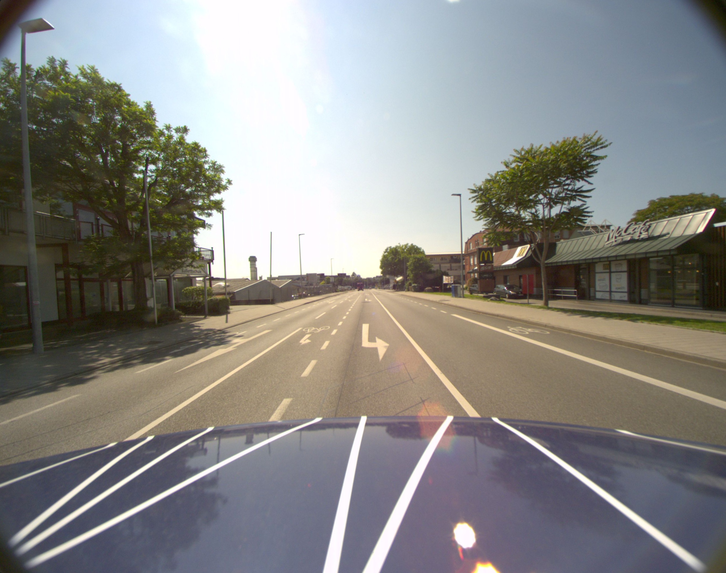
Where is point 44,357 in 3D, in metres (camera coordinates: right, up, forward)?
(-9.02, -1.94, 7.19)

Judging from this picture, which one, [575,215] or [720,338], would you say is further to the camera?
[575,215]

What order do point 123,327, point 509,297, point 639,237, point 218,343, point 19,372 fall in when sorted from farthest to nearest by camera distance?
point 509,297, point 639,237, point 123,327, point 218,343, point 19,372

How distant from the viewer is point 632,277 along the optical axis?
689 inches

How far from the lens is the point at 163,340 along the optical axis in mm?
9303

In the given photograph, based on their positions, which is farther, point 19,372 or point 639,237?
point 639,237

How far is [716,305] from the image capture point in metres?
13.3

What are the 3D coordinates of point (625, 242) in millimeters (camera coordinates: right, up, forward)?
(18101, 3265, 17665)

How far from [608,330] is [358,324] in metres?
8.19

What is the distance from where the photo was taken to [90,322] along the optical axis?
39.0ft

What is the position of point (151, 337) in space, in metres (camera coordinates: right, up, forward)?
(-8.22, -1.87, 9.86)

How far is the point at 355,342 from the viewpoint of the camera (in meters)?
7.39

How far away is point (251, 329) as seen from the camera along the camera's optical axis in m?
11.6

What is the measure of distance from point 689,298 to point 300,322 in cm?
2153

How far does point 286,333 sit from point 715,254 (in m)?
22.0

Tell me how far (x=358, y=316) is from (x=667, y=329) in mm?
10785

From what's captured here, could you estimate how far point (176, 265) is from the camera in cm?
1193

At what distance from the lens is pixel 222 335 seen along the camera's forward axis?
34.8 feet

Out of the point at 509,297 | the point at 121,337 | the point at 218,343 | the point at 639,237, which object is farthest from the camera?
the point at 509,297

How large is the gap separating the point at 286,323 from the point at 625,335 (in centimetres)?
1265

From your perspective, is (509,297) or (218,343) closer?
(218,343)

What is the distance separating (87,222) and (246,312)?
31.8 ft

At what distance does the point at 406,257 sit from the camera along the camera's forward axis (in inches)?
2336
